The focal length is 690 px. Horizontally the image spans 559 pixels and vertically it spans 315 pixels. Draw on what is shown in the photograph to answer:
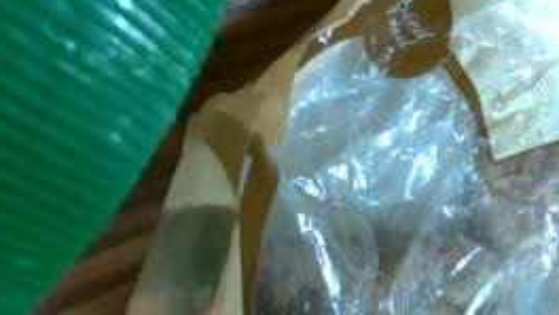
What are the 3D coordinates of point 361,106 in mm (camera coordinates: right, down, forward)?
(16, -10, 137)

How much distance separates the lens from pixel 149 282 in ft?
0.359

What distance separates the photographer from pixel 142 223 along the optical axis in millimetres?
128

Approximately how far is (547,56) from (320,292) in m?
0.075

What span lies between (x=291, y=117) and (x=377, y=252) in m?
0.033

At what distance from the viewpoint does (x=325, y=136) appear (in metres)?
0.134

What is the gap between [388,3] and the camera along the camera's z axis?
5.39 inches

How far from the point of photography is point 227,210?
0.106 meters

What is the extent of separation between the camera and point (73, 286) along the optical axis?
12.2 centimetres

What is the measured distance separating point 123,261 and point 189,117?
0.100ft

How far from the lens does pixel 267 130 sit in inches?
4.48

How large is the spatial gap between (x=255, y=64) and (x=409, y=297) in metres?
0.056

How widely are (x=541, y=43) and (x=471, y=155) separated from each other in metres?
0.029

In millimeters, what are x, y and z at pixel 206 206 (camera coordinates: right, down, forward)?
(-11, 8, 108)

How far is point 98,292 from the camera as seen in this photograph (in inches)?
4.94

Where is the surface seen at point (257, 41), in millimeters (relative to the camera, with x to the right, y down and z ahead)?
(-4, -22, 132)

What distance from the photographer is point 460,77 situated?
14.7 centimetres
